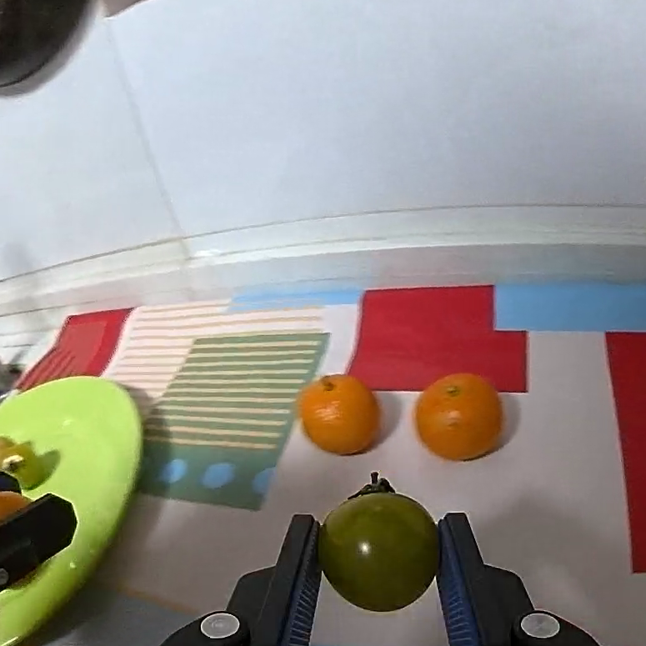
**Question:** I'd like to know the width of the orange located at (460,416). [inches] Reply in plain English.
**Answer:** 1.6 in, roughly.

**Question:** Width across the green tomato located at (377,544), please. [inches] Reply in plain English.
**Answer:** I'd say 1.1 in.

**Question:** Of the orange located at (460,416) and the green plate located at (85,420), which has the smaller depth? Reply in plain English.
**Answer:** Should be the orange.

